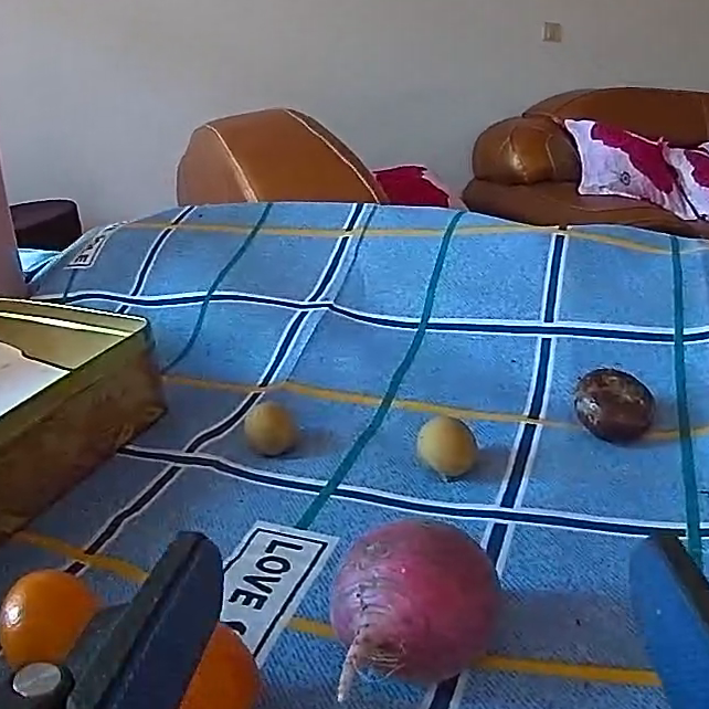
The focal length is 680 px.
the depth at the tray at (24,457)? approximately 26 cm
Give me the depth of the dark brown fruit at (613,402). approximately 32 cm
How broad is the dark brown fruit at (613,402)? approximately 4 cm
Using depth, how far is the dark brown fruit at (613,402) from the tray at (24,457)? approximately 28 cm
